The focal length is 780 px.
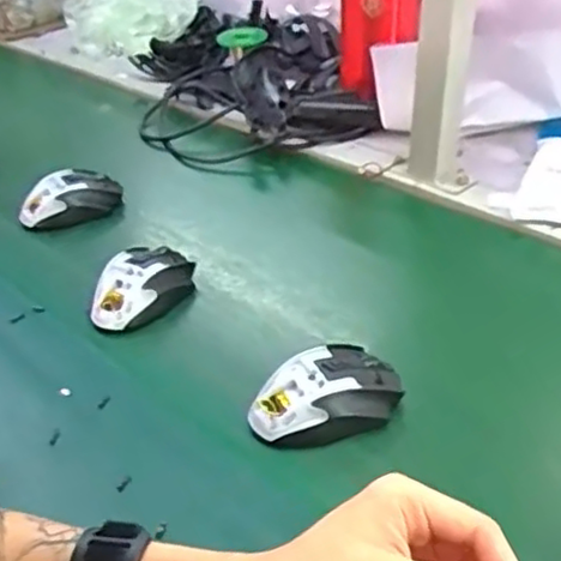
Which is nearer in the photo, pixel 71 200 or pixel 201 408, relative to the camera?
pixel 201 408

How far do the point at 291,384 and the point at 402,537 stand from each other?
0.255 meters

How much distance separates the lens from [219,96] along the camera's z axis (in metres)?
1.075

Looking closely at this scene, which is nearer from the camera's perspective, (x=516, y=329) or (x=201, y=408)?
(x=201, y=408)

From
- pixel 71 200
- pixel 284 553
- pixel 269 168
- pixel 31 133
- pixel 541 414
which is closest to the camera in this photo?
pixel 284 553

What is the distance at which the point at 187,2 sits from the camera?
1.308 metres

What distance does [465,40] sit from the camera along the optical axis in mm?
825

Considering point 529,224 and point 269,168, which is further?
point 269,168

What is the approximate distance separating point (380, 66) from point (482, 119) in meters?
0.138

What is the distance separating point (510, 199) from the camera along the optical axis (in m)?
0.834

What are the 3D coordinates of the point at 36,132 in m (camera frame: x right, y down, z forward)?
(-0.375, -0.227, 1.187)

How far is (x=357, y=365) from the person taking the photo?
1.918ft

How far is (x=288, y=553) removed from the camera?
32.8 centimetres

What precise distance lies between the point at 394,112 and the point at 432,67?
131mm

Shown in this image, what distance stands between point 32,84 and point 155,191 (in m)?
0.515

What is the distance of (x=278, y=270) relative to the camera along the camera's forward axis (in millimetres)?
759

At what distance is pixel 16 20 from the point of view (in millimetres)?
1377

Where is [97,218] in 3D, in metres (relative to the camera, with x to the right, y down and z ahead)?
(-0.202, -0.068, 0.851)

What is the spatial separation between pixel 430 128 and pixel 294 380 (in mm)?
399

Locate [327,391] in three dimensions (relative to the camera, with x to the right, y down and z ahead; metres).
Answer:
(0.034, 0.081, 0.566)

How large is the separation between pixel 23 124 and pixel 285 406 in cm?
85.4

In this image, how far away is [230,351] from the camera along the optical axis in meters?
0.653

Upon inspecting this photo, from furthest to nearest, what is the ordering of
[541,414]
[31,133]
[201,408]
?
[31,133]
[541,414]
[201,408]
